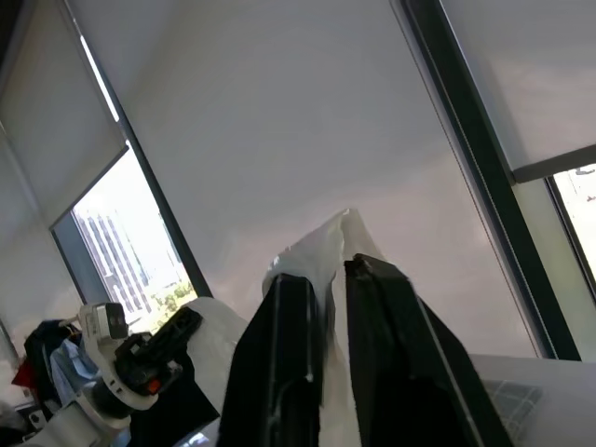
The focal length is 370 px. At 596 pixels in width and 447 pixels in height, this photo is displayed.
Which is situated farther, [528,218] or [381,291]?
[528,218]

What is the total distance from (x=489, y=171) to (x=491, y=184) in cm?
2.6

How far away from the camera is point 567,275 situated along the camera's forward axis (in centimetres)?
68.9

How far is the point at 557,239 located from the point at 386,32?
531 millimetres

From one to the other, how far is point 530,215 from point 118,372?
72.9cm

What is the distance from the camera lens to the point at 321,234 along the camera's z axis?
107mm

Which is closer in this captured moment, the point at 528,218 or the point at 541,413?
the point at 541,413

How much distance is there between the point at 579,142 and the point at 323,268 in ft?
2.367

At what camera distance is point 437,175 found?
2.523 ft

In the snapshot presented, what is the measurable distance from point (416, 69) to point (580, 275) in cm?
51.5

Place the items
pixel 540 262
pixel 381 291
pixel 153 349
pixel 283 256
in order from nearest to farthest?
1. pixel 381 291
2. pixel 283 256
3. pixel 153 349
4. pixel 540 262

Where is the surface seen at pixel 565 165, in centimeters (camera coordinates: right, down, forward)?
(48.6, -10.4, 64.8)

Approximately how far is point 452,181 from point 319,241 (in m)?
0.730

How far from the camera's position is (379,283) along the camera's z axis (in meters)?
0.077

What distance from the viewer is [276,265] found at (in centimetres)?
10.2

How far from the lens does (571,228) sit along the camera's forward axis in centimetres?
71.7

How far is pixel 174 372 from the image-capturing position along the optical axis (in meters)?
0.332

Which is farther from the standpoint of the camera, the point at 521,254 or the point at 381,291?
the point at 521,254

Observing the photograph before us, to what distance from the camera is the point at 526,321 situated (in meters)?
0.726

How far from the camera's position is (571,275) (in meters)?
0.691

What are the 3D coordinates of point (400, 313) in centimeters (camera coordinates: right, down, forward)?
(2.0, 1.7, 7.0)

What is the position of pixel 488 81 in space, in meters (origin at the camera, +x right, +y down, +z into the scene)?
(0.355, -0.258, 0.661)

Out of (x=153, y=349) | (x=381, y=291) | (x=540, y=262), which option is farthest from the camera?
(x=540, y=262)
